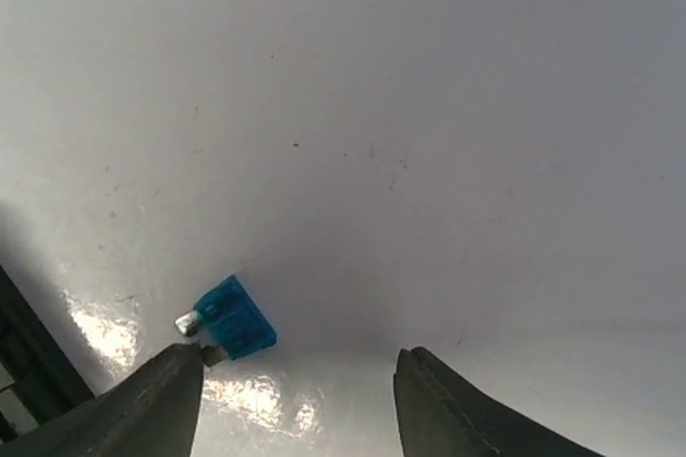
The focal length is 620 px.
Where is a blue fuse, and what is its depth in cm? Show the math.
Pixel: (237, 318)
Endpoints: (202, 296), (246, 357)
Apparent size = √((246 - 202)² + (357 - 296)²) = 75 px
Actual size ≈ 1.8 cm
Distance from the camera = focal length × actual size / apparent size = 620 × 1.8 / 75 = 14.9 cm
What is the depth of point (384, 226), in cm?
14.4
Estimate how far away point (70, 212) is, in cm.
13.7
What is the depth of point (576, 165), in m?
0.14
